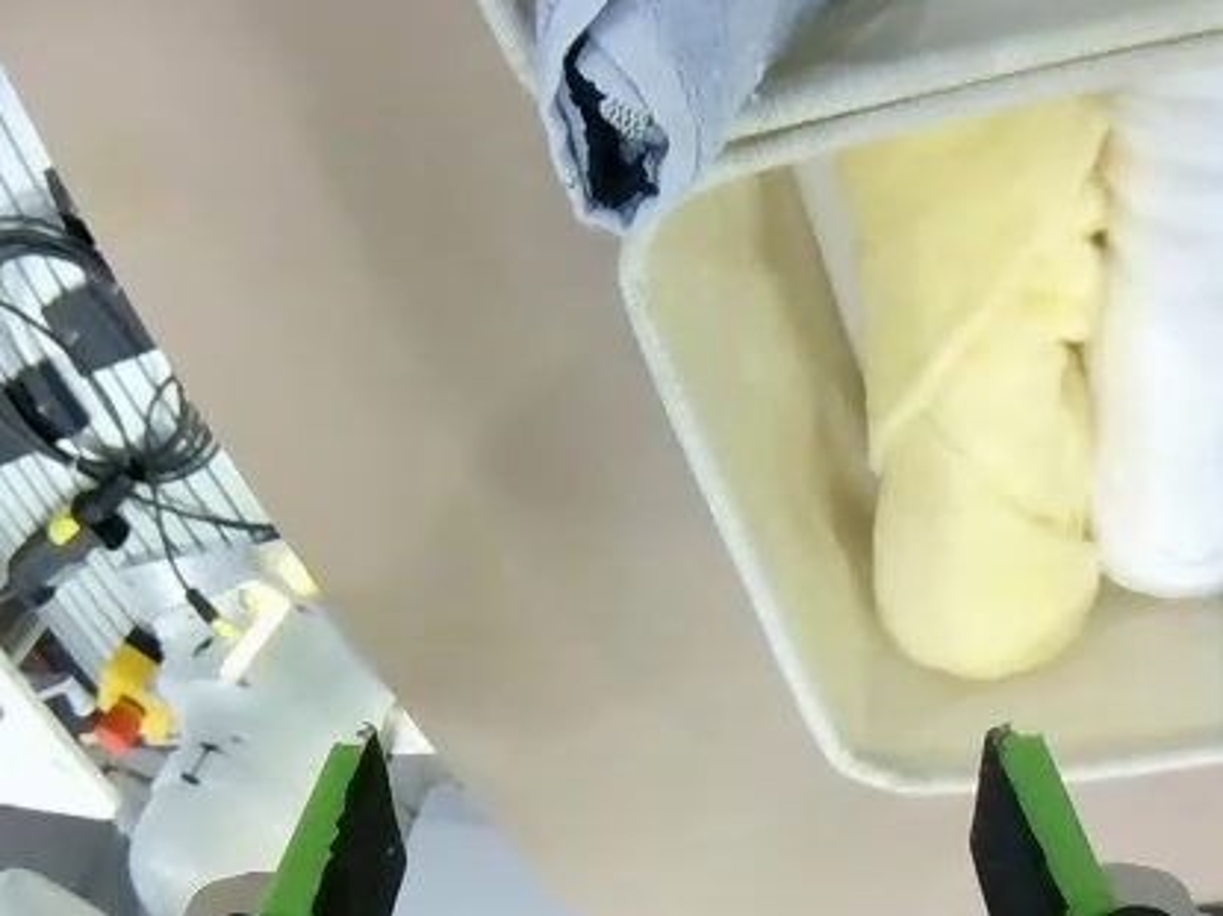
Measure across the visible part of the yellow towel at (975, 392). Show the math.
Real size ≈ 7.1 cm
Opposite edges: (863, 404), (1086, 382)
Size in the image = sqrt((1086 - 863)^2 + (404 - 382)^2) = 224 px
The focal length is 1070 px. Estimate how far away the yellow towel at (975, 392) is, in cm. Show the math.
Depth = focal length * real size / size in the image = 1070 * 7.1 / 224 = 33.9 cm
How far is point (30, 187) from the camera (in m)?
0.609
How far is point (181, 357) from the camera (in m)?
0.478
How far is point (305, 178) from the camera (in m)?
0.406
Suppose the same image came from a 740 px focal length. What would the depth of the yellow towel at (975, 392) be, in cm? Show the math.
Depth = focal length * real size / size in the image = 740 * 7.1 / 224 = 23.5 cm
